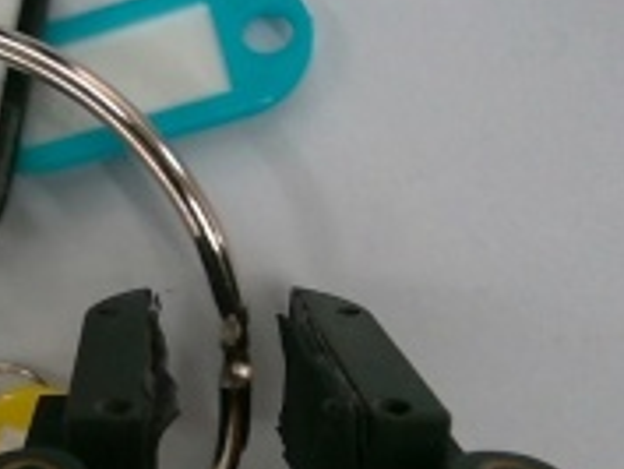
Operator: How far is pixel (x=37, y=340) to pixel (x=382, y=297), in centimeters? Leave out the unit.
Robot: 5.2
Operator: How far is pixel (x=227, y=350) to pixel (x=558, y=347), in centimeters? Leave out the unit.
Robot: 5.9
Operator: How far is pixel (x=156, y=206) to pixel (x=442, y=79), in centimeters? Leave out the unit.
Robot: 4.3
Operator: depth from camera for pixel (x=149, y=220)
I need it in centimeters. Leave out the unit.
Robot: 11.0
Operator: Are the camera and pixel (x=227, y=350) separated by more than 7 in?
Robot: No.
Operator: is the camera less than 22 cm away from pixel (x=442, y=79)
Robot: Yes.
